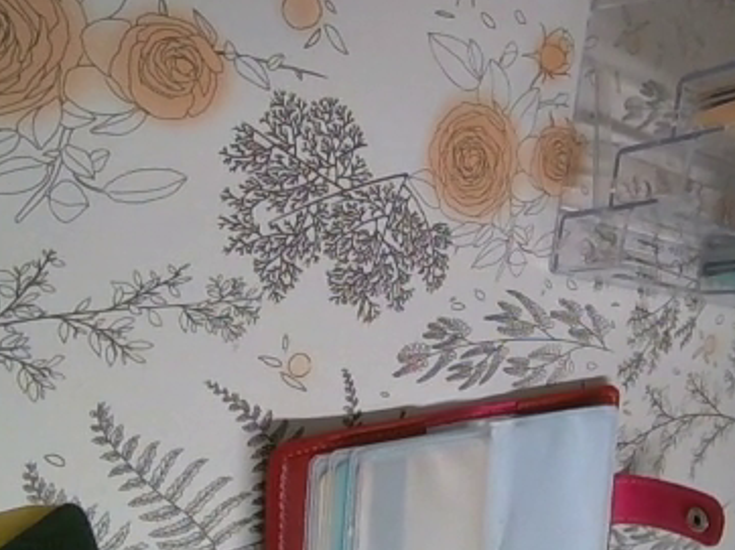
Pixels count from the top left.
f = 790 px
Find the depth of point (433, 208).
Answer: about 25.9 cm
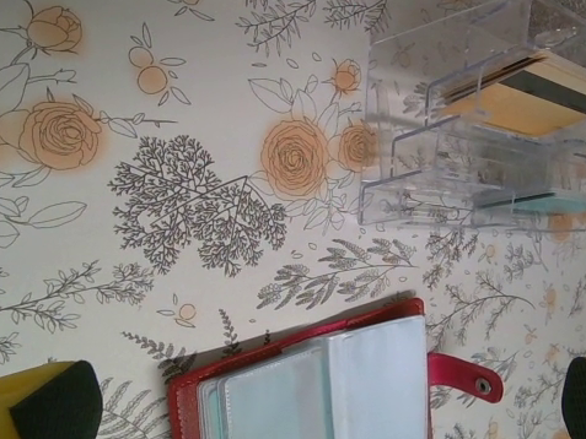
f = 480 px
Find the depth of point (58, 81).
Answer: about 18.6 cm
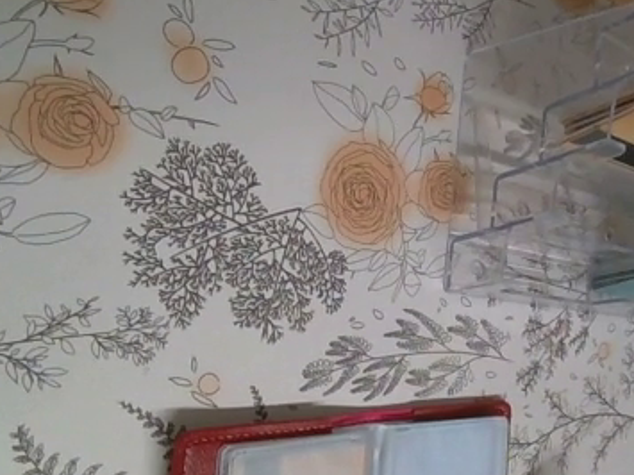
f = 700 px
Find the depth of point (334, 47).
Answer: about 26.0 cm
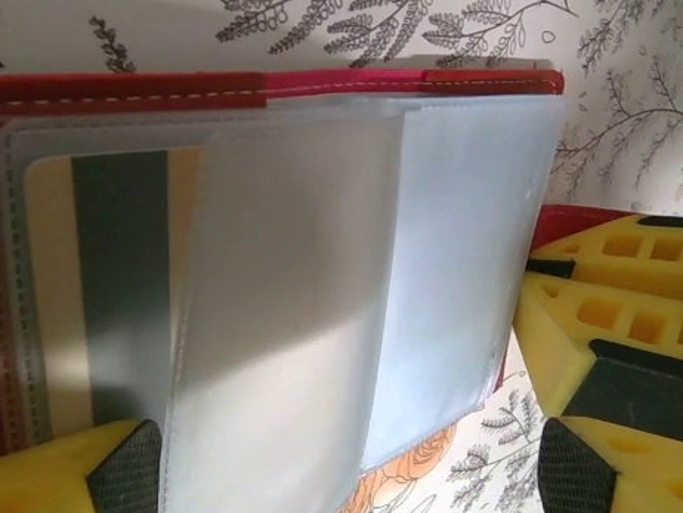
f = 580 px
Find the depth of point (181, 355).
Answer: about 9.4 cm
